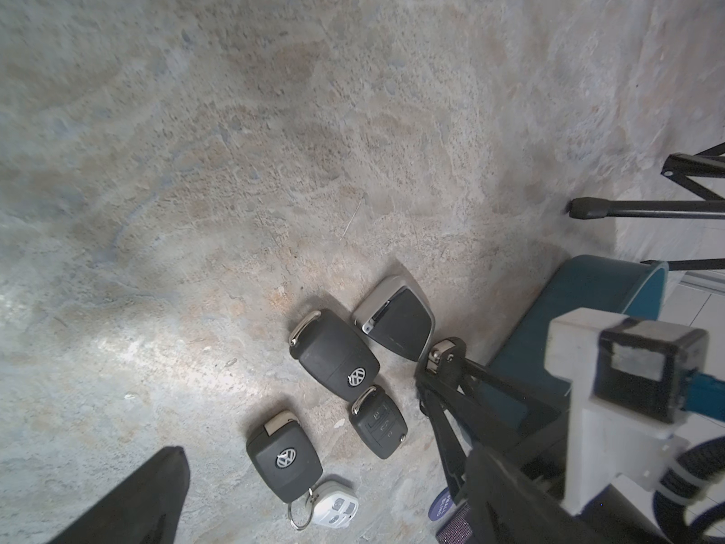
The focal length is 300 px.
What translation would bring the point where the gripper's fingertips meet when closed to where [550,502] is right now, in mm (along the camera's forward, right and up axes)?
(-22, 52, 6)

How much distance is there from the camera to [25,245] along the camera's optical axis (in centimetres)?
8.7

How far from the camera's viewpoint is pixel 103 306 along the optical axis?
0.343ft

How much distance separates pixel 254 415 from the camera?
0.163m

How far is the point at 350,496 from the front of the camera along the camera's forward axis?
23.1 centimetres

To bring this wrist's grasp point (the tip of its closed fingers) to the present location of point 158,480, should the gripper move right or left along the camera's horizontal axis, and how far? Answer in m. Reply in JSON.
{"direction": "left", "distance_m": 0.041}

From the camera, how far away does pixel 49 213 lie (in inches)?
3.48

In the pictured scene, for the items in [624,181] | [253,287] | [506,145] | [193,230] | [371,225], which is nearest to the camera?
[193,230]

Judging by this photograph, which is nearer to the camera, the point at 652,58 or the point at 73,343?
the point at 73,343

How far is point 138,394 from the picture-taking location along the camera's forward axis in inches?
4.79

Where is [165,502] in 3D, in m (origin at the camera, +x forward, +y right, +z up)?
(0.072, -0.052, -0.057)

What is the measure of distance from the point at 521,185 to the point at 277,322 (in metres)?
0.206

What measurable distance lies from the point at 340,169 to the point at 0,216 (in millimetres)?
124

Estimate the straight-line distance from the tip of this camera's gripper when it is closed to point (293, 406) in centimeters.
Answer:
9.6

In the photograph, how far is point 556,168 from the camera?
26.9 centimetres

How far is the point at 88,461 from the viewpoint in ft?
0.382

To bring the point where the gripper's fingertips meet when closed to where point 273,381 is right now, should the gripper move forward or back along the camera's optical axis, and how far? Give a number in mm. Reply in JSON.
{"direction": "forward", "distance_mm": 72}

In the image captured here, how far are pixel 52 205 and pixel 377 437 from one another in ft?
0.696

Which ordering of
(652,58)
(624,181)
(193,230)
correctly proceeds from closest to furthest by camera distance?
1. (193,230)
2. (652,58)
3. (624,181)

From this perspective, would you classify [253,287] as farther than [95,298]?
Yes

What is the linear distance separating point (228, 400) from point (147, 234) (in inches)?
3.48

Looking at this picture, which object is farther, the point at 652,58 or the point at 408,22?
the point at 652,58

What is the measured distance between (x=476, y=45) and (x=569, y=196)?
183mm

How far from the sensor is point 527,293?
0.318m

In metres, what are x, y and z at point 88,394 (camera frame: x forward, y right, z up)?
(0.110, -0.112, -0.047)

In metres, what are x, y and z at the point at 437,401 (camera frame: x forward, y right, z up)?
(0.225, 0.053, -0.089)

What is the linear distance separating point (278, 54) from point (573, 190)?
0.288m
